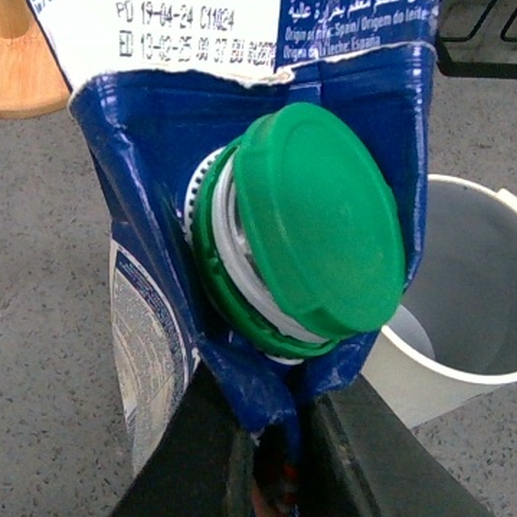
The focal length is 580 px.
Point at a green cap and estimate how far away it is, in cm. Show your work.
Pixel: (314, 196)
Opposite edges: (284, 108), (358, 331)
Size in the image = sqrt((358 - 284)**2 + (331 - 108)**2) = 235 px
Physical size ~ 2.8 cm
Distance = focal length * physical size / size in the image = 580 * 2.8 / 235 = 6.9 cm
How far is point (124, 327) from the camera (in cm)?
11.6
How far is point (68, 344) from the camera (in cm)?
26.4
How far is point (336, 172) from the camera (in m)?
0.07
